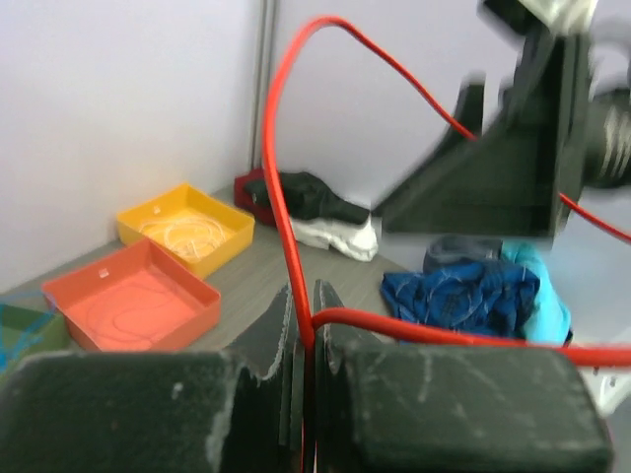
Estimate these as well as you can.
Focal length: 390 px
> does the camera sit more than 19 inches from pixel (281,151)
Yes.
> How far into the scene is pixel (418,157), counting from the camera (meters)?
0.784 meters or so.
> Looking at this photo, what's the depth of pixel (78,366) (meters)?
Looks like 0.033 meters.
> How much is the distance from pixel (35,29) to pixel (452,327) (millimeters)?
744 millimeters
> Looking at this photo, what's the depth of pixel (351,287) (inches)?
About 30.4 inches from the camera.
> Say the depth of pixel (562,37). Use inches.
It's 6.7 inches away.
